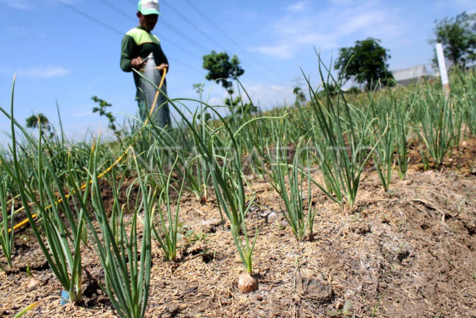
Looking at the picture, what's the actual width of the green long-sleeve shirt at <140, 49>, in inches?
18.8 inches

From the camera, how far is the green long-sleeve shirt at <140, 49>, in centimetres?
434.6 centimetres

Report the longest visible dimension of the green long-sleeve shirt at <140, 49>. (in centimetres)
72.8 centimetres

